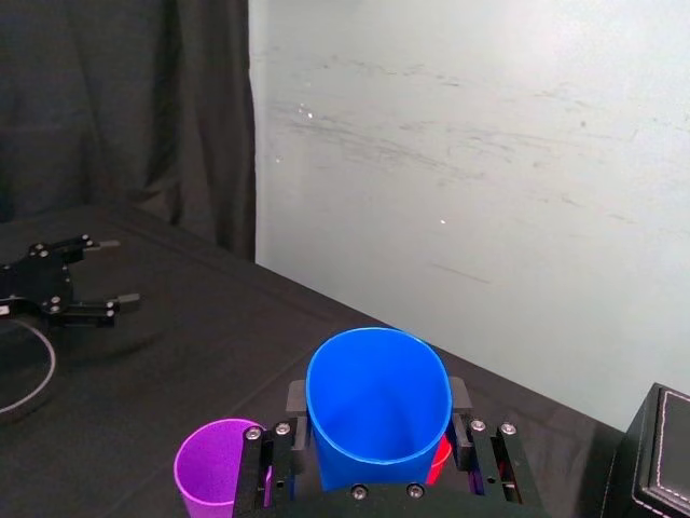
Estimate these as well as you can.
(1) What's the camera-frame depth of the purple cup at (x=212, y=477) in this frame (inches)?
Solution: 12.2 inches
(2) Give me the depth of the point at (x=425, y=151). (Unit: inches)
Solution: 29.4 inches
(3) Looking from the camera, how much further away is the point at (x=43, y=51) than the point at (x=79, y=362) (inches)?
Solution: 8.9 inches
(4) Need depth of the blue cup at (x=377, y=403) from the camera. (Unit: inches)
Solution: 7.7 inches
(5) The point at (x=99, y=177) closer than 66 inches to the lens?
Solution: Yes
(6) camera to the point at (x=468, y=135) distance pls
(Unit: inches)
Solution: 27.3 inches
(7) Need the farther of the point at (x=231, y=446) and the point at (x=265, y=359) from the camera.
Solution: The point at (x=265, y=359)
